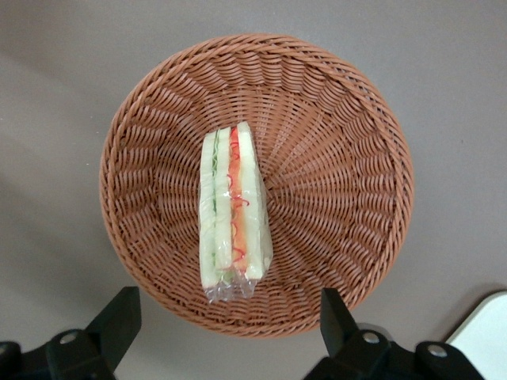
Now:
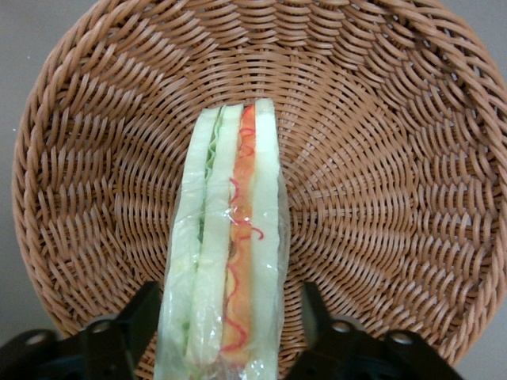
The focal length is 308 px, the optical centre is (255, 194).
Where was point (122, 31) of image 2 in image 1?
[152, 97]
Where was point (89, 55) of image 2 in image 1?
[136, 115]
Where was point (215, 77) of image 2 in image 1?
[211, 111]
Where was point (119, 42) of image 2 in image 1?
[150, 103]
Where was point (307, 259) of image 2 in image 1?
[289, 220]
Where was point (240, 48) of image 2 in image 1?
[223, 91]
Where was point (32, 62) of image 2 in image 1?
[94, 119]
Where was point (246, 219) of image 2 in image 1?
[238, 196]
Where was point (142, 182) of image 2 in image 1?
[174, 185]
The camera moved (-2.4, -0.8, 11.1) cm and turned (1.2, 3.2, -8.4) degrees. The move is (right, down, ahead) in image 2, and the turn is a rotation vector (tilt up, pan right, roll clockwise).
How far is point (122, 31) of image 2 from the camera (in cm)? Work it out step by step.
Match in image 1: (152, 97)
Lens distortion: small
Corrected for the turn = (152, 97) rotated by (-1.2, -3.2, 8.4) degrees = (148, 87)
Shift in y = 87 - 31 = 56 px
Pixels from centre = 87 - 194 = -107 px
Depth = (focal length × move down - pixels from centre × move ahead) / shift = (308 × (-0.8) - (-107) × 11.1) / 56 = (-246.4 - (-1187.7)) / 56 = 941.3 / 56 = 16.8 cm
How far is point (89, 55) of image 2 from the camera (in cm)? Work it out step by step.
Match in image 1: (136, 115)
Lens distortion: small
Corrected for the turn = (136, 115) rotated by (-1.2, -3.2, 8.4) degrees = (129, 102)
Shift in y = 102 - 55 = 47 px
Pixels from centre = 102 - 194 = -92 px
Depth = (focal length × move down - pixels from centre × move ahead) / shift = (308 × (-0.8) - (-92) × 11.1) / 47 = (-246.4 - (-1021.2)) / 47 = 774.8 / 47 = 16.5 cm
